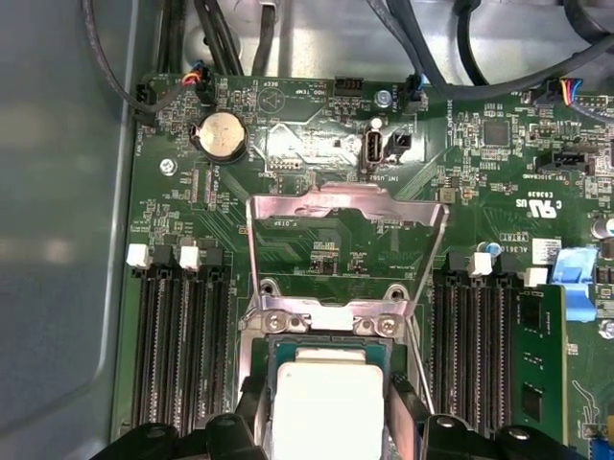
Determine whether the spot at pixel <383, 250> is located at a distance greater than 40 centimetres from the camera. Yes or no?
No.
Is it the spot at pixel <421, 418> or the spot at pixel <324, 371> that's farther from the camera?
The spot at pixel <324, 371>.
What's the camera's distance to the spot at pixel <151, 76>?
17.2 centimetres.
